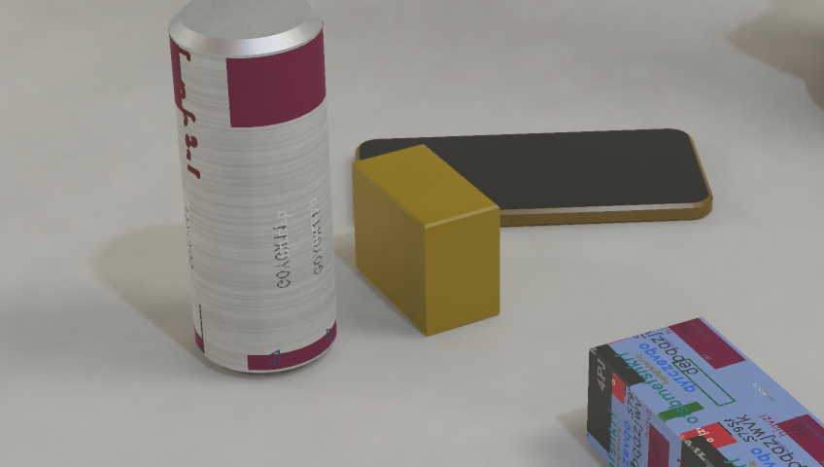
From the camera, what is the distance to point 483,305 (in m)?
0.763

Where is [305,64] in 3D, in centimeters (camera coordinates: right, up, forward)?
(-3.6, 5.7, 68.1)

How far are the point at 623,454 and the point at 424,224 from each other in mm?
119

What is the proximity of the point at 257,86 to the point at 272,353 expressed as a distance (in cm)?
10.7

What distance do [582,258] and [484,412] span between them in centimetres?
11.5

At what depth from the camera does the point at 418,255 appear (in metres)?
0.744

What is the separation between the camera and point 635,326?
0.761 metres

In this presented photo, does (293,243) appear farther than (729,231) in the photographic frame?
No

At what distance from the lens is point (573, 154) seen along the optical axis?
0.866m

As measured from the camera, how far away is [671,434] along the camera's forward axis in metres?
0.636

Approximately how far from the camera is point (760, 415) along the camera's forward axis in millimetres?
640

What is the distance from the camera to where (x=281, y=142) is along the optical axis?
0.688m

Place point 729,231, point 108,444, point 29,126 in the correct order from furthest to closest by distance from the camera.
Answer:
point 29,126 → point 729,231 → point 108,444

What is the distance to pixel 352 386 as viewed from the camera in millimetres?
729

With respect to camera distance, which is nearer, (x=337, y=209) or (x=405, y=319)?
(x=405, y=319)

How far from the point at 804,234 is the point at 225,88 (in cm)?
26.8

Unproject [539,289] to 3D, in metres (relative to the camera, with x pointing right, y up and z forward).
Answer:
(0.050, -0.022, 0.785)
